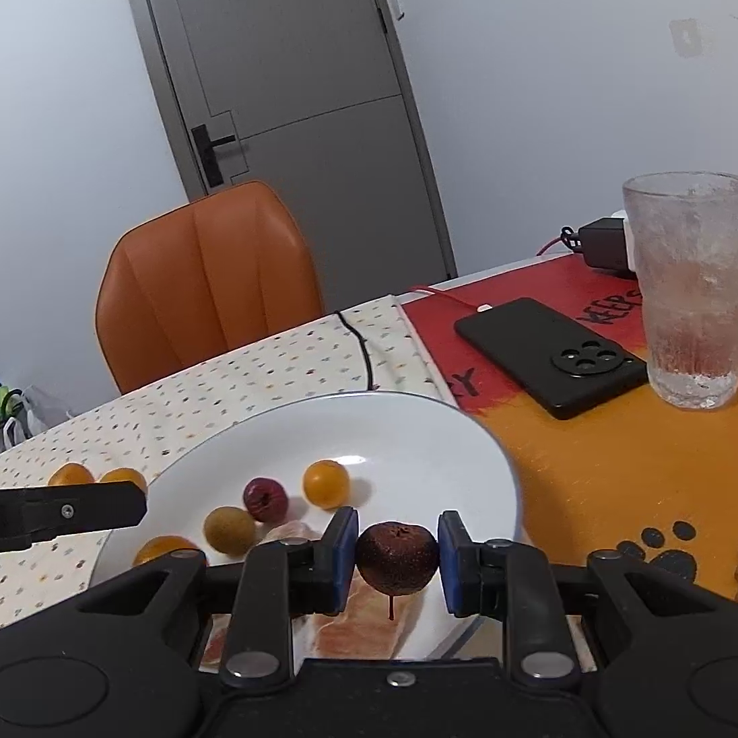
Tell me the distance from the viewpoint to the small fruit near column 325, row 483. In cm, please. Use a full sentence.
The small fruit near column 325, row 483 appears at a camera distance of 25.4 cm.
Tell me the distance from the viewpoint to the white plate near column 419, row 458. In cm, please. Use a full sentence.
The white plate near column 419, row 458 appears at a camera distance of 25.7 cm.
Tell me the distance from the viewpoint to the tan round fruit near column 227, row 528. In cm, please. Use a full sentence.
The tan round fruit near column 227, row 528 appears at a camera distance of 23.9 cm.
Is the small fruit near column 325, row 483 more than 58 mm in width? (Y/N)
N
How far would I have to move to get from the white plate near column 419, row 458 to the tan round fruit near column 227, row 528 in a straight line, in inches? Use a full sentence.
As the crow flies, the white plate near column 419, row 458 to the tan round fruit near column 227, row 528 is 4.1 in.
